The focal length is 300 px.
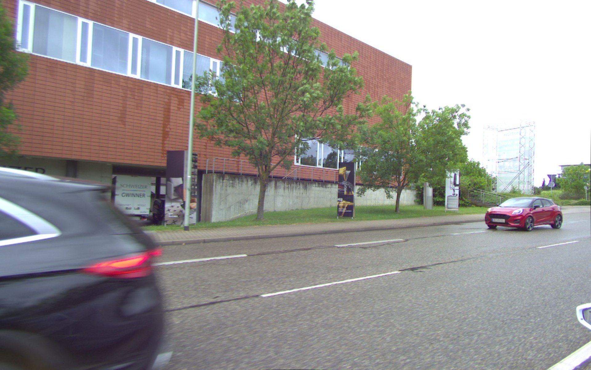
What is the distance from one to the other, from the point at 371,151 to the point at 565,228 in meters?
10.2

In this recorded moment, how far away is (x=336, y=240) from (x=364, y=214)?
29.4ft

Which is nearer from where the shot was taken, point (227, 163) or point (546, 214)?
point (546, 214)

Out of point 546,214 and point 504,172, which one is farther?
point 504,172

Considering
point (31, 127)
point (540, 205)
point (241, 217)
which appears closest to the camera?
point (241, 217)

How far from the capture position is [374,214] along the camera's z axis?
1818cm

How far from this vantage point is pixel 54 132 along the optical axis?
16230 millimetres

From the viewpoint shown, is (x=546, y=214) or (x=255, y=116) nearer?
(x=255, y=116)

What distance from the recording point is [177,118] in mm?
19967

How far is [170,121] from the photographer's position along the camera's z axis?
1970cm

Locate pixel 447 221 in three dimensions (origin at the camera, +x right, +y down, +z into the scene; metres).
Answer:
(8.42, 1.84, 17.05)

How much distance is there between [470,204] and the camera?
28829 mm

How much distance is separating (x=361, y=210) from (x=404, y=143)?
5.05 m

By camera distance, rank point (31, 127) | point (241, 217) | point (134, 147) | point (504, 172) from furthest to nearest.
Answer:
point (504, 172) → point (134, 147) → point (31, 127) → point (241, 217)

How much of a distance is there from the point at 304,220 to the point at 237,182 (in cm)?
734

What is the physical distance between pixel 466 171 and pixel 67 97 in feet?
124

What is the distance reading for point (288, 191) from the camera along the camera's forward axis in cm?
2314

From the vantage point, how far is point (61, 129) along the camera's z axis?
16.4 m

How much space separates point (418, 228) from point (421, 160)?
8954 mm

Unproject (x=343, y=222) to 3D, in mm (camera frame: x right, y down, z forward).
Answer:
(2239, 1639, 14830)

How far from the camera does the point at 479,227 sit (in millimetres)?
13995

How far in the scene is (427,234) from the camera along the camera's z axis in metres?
11.6

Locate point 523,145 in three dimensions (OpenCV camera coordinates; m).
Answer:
(27.87, -4.88, 37.41)
